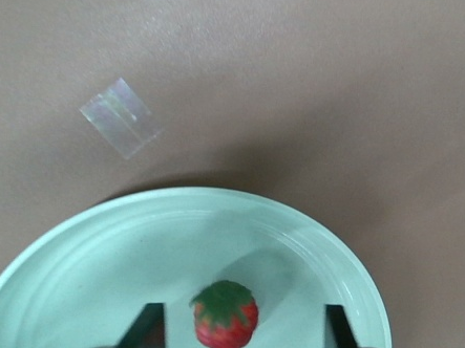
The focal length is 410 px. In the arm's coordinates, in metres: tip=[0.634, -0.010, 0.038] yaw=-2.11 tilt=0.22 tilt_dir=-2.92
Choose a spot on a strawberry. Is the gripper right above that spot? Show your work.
Strawberry: pixel (226, 308)
Where the gripper would land: (238, 282)
Gap right in the image ≈ -0.007 m
Gap up in the image ≈ -0.006 m
Image right, in the arm's axes = (cos(yaw), sin(yaw)) = (cos(-2.11), sin(-2.11)) = (-0.513, -0.858)
Image up, in the arm's axes = (-sin(yaw), cos(yaw)) = (0.858, -0.513)
Move = gap right × image right + gap up × image up = -0.007 × (-0.513, -0.858) + (-0.006) × (0.858, -0.513) = (-0.002, 0.009) m
New position = tip + move = (0.634, -0.010) + (-0.002, 0.009) = (0.632, -0.001) m
Distance to move = √((-0.002)² + 0.009²) = 0.009 m
Lined up (within 0.02 m)? 0.009 < 0.02, so yes
